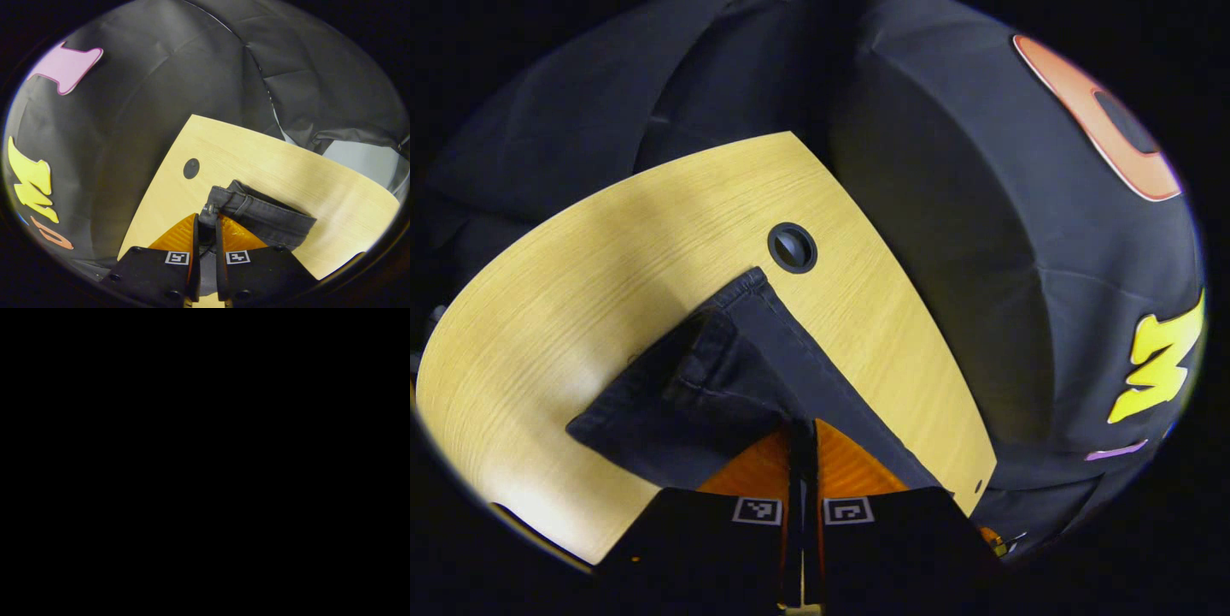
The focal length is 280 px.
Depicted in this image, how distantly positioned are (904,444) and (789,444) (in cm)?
24.9

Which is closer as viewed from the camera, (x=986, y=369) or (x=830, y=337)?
(x=830, y=337)

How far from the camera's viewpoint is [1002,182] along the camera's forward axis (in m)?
0.200

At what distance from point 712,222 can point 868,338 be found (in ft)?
0.657

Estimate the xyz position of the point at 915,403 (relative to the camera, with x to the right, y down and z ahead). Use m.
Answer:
(0.126, 0.141, 0.324)

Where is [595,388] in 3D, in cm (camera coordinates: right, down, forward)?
(-13.6, 5.5, 11.7)

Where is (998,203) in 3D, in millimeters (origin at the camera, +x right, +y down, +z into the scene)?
(183, -121, 219)

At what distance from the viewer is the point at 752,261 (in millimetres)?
214

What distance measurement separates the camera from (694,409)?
0.483 feet

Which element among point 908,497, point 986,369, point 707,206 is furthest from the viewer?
point 986,369

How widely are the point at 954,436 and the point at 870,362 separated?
0.291m

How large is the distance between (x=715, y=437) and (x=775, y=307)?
4.66 inches

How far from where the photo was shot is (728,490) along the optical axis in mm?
73

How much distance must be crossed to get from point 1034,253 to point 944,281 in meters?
0.134

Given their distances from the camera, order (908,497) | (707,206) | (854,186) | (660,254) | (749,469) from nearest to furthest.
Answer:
(908,497) → (749,469) → (660,254) → (707,206) → (854,186)

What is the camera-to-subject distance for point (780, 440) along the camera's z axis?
0.117 metres

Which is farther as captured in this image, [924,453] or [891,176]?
[924,453]

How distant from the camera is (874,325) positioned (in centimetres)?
29.9

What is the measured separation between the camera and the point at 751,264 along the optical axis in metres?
0.213

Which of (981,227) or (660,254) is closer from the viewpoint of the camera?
(660,254)

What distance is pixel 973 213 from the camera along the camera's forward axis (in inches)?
9.62

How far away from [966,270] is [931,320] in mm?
122

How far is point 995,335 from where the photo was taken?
1.126 ft
